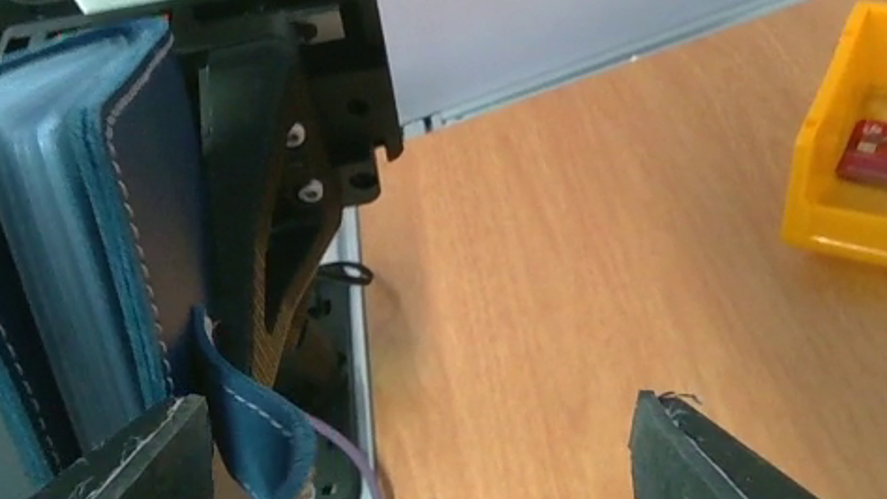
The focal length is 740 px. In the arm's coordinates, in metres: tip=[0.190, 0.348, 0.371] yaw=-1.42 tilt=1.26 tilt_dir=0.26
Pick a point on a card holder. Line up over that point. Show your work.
Card holder: at (47, 256)
Spot straight below the gripper: below the picture
Offset right in the picture ≈ -0.038 m
Offset up in the picture ≈ 0.014 m
Picture right, in the arm's axes = (cos(yaw), sin(yaw)) = (cos(-1.42), sin(-1.42)) = (0.150, -0.989)
Picture up, in the arm's axes = (-sin(yaw), cos(yaw)) = (0.989, 0.150)
Move = offset right × picture right + offset up × picture up = -0.038 × (0.150, -0.989) + 0.014 × (0.989, 0.150) = (0.008, 0.040) m
New position = tip + move = (0.190, 0.348) + (0.008, 0.040) = (0.198, 0.388) m
Length of the move = √(0.008² + 0.040²) = 0.041 m
Lined up before moving (within 0.02 m)? 0.041 ≥ 0.02, so no
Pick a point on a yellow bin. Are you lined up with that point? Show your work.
Yellow bin: at (872, 227)
Spot straight below the gripper: below the picture
Offset right in the picture ≈ 0.178 m
Offset up in the picture ≈ 0.246 m
Picture right, in the arm's axes = (cos(yaw), sin(yaw)) = (cos(-1.42), sin(-1.42)) = (0.150, -0.989)
Picture up, in the arm's axes = (-sin(yaw), cos(yaw)) = (0.989, 0.150)
Move = offset right × picture right + offset up × picture up = 0.178 × (0.150, -0.989) + 0.246 × (0.989, 0.150) = (0.270, -0.139) m
New position = tip + move = (0.190, 0.348) + (0.270, -0.139) = (0.460, 0.209) m
Length of the move = √(0.270² + (-0.139)²) = 0.304 m
Lined up (within 0.02 m)? 0.304 ≥ 0.02, so no
